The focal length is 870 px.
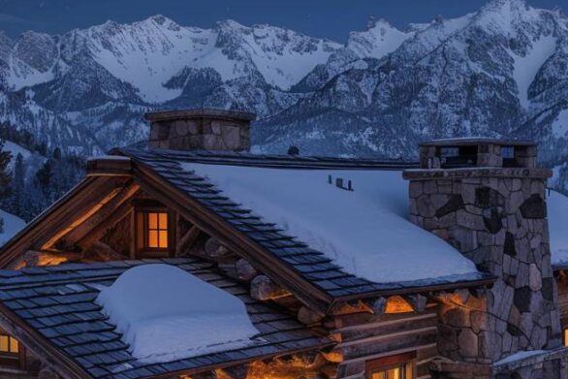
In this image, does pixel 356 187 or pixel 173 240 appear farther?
pixel 356 187

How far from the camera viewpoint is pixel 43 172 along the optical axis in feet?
233

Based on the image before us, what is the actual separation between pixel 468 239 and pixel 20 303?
7205 mm

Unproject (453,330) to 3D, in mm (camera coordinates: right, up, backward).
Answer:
(2665, -2215, -13420)

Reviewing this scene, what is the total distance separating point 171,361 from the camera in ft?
31.3

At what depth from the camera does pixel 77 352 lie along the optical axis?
891cm

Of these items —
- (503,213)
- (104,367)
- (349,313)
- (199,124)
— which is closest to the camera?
(104,367)

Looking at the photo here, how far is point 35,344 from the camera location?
29.8 ft

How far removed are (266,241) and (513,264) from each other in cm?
446

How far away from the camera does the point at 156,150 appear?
14228 mm

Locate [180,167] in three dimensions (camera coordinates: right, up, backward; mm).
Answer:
(-1561, 334, -13357)

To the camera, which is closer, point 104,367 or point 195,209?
point 104,367

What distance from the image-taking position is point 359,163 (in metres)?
18.9

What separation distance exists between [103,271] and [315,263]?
2800mm

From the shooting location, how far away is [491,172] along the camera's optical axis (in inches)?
530

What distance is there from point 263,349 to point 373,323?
7.37ft

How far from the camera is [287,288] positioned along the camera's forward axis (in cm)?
1142

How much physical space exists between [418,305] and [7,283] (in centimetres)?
552

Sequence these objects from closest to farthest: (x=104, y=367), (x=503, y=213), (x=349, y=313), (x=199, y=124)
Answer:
(x=104, y=367) → (x=349, y=313) → (x=503, y=213) → (x=199, y=124)

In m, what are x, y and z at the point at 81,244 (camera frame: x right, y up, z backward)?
(-3.33, -0.92, -14.57)

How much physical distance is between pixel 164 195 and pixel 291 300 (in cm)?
245

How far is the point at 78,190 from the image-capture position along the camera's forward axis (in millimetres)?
13540

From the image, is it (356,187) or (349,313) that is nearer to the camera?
(349,313)
